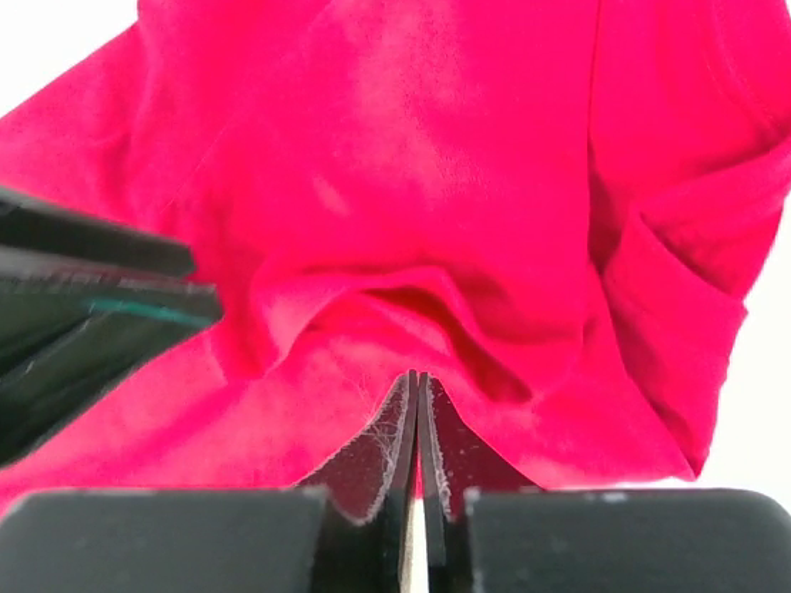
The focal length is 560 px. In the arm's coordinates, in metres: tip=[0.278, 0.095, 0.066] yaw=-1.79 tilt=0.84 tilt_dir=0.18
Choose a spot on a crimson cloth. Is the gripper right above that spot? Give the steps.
Crimson cloth: pixel (442, 156)
Where the gripper would land: (447, 372)
Error right in the image ≈ -0.008 m
Error up in the image ≈ 0.067 m
Image right, in the arm's axes = (cos(yaw), sin(yaw)) = (cos(-1.79), sin(-1.79)) = (-0.217, -0.976)
Image up, in the arm's axes = (-sin(yaw), cos(yaw)) = (0.976, -0.217)
Move = error right · image right + error up · image up = -0.008 · (-0.217, -0.976) + 0.067 · (0.976, -0.217) = (0.067, -0.007) m
Target = tip + move = (0.278, 0.095) + (0.067, -0.007) = (0.345, 0.088) m
Distance to move = √(0.067² + (-0.007)²) = 0.067 m
Lined up (within 0.02 m)? 0.067 ≥ 0.02, so no
